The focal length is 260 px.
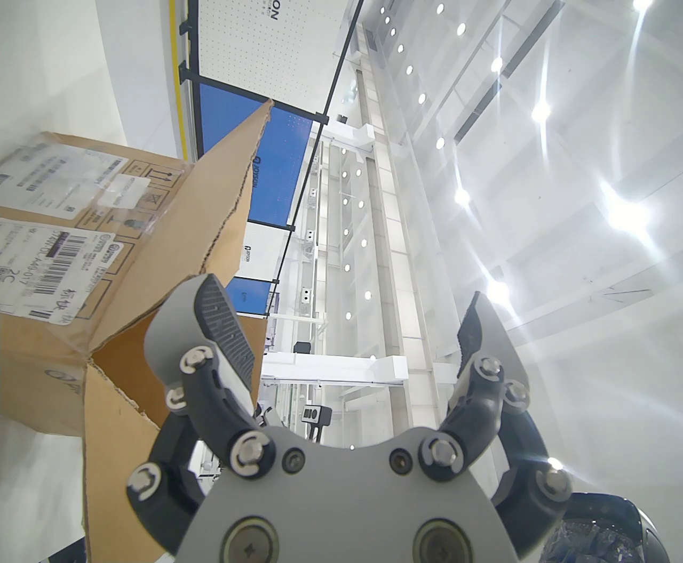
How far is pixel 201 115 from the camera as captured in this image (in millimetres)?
2117

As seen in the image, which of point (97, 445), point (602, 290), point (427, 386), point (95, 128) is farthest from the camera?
point (427, 386)

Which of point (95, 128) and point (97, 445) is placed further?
point (95, 128)

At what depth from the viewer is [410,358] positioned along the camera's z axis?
5811mm

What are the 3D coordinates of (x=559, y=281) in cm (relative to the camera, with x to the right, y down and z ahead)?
(313.4, 0.0, 369.6)

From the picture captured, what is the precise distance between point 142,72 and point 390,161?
7034mm

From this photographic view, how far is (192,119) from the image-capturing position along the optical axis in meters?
2.141

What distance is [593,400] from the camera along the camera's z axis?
114.11 inches

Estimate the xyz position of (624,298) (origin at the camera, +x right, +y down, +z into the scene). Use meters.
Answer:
(3.431, 0.207, 2.932)

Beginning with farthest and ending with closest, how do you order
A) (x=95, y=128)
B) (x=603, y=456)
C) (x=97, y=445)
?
(x=603, y=456)
(x=95, y=128)
(x=97, y=445)

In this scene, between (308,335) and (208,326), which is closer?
(208,326)

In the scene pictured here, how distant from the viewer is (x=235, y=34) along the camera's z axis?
5.414 ft

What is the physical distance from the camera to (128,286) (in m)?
0.168

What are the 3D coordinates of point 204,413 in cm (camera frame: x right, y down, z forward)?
(-4.1, 3.8, 7.0)

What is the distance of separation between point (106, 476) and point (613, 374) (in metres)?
4.318

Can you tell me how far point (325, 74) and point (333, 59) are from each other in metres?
0.117

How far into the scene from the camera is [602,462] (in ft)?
8.714

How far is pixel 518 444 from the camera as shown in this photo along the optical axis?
0.071 meters

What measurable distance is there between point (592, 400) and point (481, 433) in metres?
4.332

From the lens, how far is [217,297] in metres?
0.107

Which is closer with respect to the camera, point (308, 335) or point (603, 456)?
point (603, 456)

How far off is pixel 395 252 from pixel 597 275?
154.49 inches

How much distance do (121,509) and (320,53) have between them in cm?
244.0
